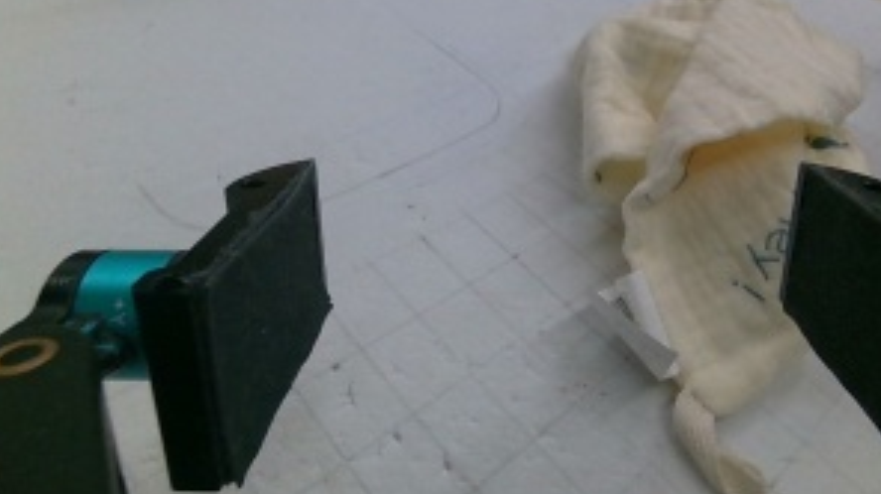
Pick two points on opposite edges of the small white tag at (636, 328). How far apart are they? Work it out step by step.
Physical span ≈ 2.7 cm
Opposite edges: (616, 288), (661, 378)
Span in the image = √((661 - 616)² + (378 - 288)²) = 101 px
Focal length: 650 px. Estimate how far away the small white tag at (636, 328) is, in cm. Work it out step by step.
Depth = focal length · physical span / span in the image = 650 · 2.7 / 101 = 17.4 cm
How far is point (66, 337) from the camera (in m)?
0.06
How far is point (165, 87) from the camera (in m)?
0.25
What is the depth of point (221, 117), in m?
0.24
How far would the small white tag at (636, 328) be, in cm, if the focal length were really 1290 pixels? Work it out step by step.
Depth = focal length · physical span / span in the image = 1290 · 2.7 / 101 = 34.5 cm
